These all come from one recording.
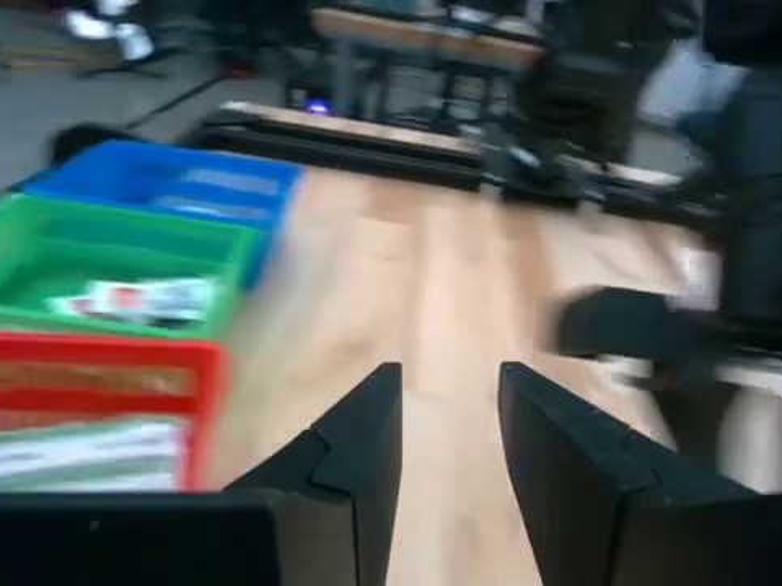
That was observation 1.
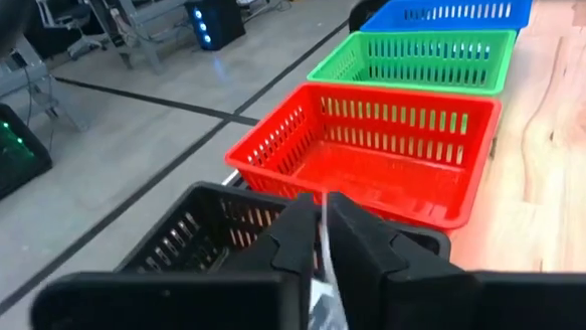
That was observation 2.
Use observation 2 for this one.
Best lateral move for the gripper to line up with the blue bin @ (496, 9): right.
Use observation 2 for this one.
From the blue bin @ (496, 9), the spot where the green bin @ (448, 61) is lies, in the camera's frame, 75 mm to the left, 71 mm down and 44 mm back.
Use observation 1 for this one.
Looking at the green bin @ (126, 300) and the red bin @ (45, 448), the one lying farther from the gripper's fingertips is the green bin.
